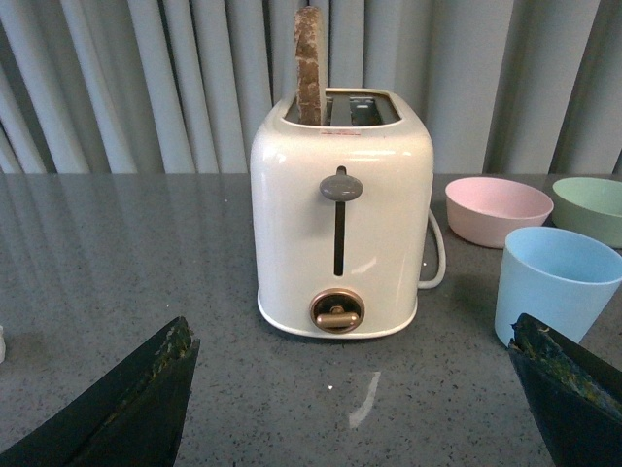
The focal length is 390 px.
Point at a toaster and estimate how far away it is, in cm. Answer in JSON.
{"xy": [342, 187], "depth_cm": 21.6}
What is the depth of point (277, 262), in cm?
27.1
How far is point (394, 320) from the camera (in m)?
0.291
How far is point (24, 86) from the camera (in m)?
0.602
